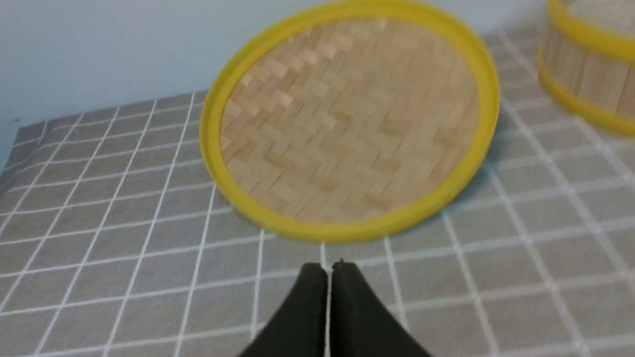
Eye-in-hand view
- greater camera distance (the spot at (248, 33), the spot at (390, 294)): the spot at (248, 33)
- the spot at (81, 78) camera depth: 53.7 centimeters
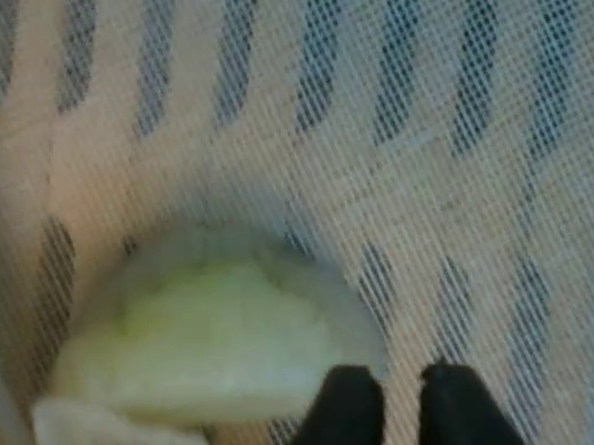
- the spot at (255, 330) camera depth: 18.2 centimeters
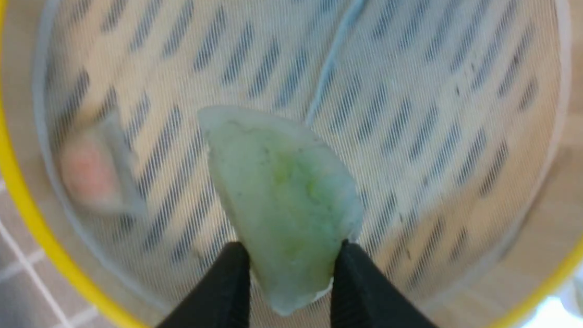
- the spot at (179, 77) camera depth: 21.1 centimeters
